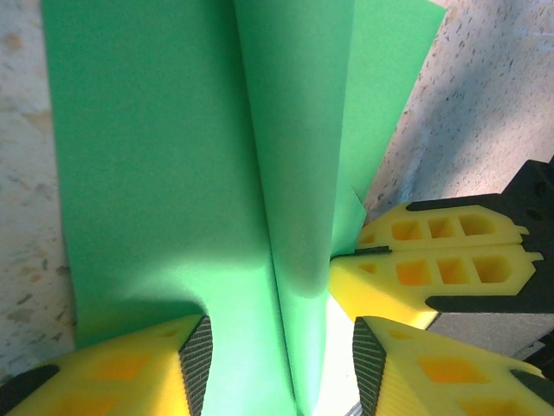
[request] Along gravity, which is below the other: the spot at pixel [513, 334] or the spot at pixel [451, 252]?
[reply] spot at pixel [451, 252]
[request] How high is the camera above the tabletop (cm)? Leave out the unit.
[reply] 5.6
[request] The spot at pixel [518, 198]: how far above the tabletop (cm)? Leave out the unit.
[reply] 3.7
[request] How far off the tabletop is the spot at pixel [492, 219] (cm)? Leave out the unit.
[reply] 3.8
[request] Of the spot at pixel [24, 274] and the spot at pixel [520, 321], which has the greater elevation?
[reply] spot at pixel [520, 321]
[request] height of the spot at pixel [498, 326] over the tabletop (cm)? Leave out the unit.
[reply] 5.6
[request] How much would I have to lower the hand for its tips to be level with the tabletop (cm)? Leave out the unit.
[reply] 1.6
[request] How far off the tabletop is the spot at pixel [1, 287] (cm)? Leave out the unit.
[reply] 0.0
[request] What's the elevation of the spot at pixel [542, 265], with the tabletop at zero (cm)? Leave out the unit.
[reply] 5.7
